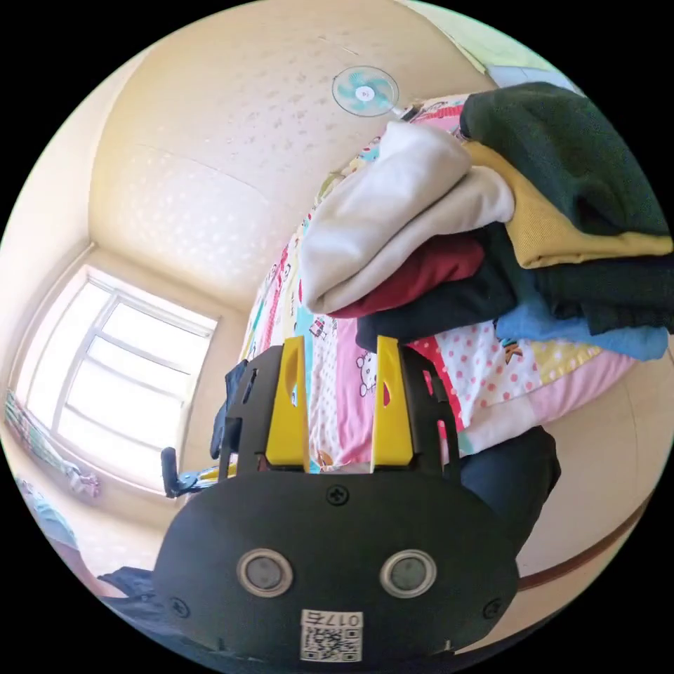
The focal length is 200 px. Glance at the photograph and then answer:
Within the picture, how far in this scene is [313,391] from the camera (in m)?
0.457

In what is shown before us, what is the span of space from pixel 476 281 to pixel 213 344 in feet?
7.051

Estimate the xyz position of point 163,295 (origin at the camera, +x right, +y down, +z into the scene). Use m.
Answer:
(-1.881, -0.512, 1.604)

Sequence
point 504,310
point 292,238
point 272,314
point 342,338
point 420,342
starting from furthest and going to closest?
point 292,238
point 272,314
point 342,338
point 420,342
point 504,310

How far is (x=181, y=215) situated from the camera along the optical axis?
1236 millimetres

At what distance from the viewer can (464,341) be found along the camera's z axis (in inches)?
8.83

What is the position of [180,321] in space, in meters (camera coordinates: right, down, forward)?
(-1.754, -0.230, 1.790)

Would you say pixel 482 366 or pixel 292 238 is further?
pixel 292 238

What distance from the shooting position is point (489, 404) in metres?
0.177

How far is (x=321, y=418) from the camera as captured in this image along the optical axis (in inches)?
15.50

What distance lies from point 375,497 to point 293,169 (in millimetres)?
1739

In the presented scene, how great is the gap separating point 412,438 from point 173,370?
2.241 metres

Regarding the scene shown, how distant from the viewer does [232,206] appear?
1.285 meters

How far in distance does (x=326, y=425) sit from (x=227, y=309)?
215.1 centimetres

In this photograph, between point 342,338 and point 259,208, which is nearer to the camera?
point 342,338

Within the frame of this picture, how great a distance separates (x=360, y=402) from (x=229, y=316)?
2.161m

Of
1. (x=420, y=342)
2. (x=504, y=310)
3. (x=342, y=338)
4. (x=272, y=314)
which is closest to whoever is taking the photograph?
(x=504, y=310)

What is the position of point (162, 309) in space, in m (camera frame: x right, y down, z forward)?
(-1.950, -0.371, 1.672)

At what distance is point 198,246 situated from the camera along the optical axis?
151.5 centimetres

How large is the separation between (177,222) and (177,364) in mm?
1382

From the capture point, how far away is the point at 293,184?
120.9 centimetres

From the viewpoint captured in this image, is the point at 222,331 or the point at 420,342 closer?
the point at 420,342

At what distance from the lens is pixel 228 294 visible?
2.019 m
